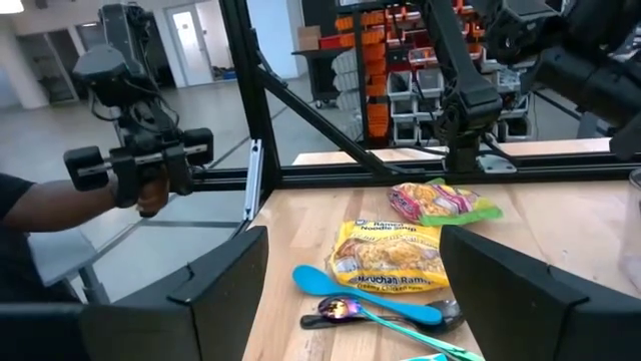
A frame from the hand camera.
If the gripper swept sideways toward the yellow snack packet at pixel (386, 261), which of its sides, left or right, would the gripper reach first, as seen from the camera?
(A) right
(B) left
-> (B) left
If this photo were cut into a left photo and a right photo, which one, right or left, would the orange ramen packet at pixel (433, 204) mostly fit into?
(A) left
(B) right
-> (B) right
If this photo were mirrored horizontally, on which side of the yellow snack packet at pixel (386, 261) would the gripper appear, left or right?
(A) left
(B) right
-> (B) right
In the image, which direction should the orange ramen packet at pixel (433, 204) be nudged to increase its distance from the dark metal spoon at pixel (312, 321), right or left?
(A) left
(B) right
-> (B) right
If objects in the photo were listed from top to bottom, which of the orange ramen packet at pixel (433, 204) or the dark metal spoon at pixel (312, 321) would come earlier?
(A) the orange ramen packet
(B) the dark metal spoon
-> (A) the orange ramen packet
